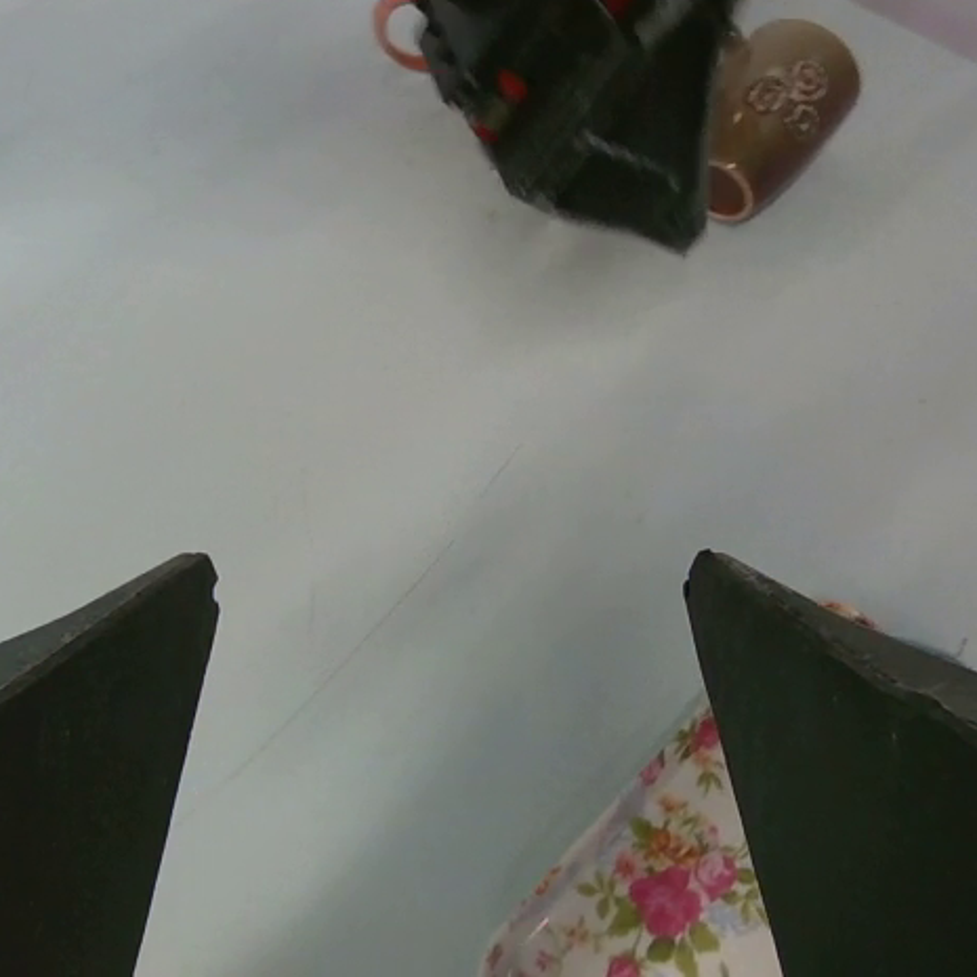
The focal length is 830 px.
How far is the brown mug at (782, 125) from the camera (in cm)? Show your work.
Physical size ≈ 8.8 cm
Endpoints: (772, 199), (798, 20)
Apparent size = sqrt((798 - 772)^2 + (199 - 20)^2) = 181 px
Distance from the camera = focal length * physical size / apparent size = 830 * 8.8 / 181 = 40.4 cm
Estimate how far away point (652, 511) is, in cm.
37.4
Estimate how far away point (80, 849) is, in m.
0.10
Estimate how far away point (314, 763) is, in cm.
33.9
